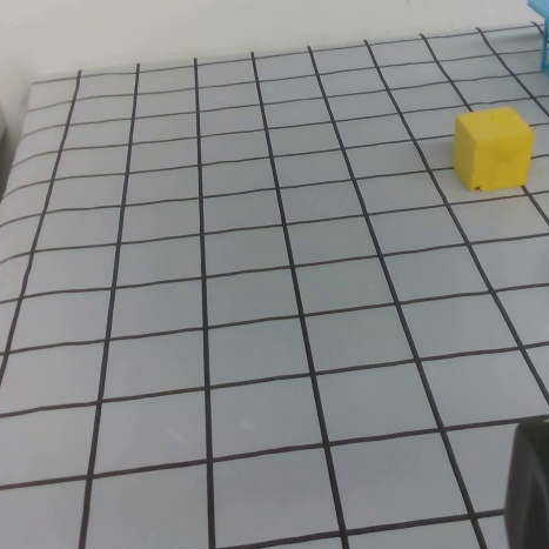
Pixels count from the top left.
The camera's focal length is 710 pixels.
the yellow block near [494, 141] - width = 0.050 m.
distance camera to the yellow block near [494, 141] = 0.444 m.
